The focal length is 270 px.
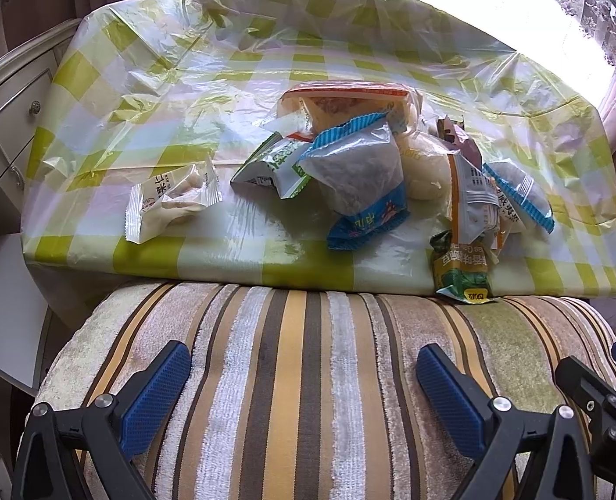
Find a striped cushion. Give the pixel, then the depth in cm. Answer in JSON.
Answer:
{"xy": [299, 381], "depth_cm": 9.8}

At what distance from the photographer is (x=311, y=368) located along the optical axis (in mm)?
103

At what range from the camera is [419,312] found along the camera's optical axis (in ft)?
0.448

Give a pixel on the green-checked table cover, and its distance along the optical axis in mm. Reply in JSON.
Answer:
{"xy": [185, 96], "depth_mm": 292}

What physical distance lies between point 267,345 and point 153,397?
54 mm

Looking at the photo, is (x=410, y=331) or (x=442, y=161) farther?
(x=442, y=161)

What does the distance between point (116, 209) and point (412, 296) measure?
23.4 centimetres

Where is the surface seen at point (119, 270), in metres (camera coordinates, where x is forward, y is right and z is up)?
(0.160, -0.135, -0.013)

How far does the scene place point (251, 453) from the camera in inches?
2.87

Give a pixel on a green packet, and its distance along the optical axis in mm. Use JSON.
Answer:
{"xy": [462, 271], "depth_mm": 157}

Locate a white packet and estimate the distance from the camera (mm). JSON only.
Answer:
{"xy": [172, 201], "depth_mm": 161}

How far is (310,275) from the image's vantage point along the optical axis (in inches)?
6.52

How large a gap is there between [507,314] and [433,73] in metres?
0.538

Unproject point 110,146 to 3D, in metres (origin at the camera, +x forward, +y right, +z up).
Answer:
(0.223, -0.216, 0.119)

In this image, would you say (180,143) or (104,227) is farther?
(180,143)

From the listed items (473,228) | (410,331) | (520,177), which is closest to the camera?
(410,331)

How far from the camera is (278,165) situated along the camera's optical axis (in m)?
0.175

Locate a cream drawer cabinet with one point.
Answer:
(1, 126)

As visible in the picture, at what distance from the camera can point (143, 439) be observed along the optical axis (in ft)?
0.186

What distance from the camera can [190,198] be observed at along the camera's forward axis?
0.552ft

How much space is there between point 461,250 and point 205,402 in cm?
17.1

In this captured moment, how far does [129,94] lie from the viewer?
0.264 metres
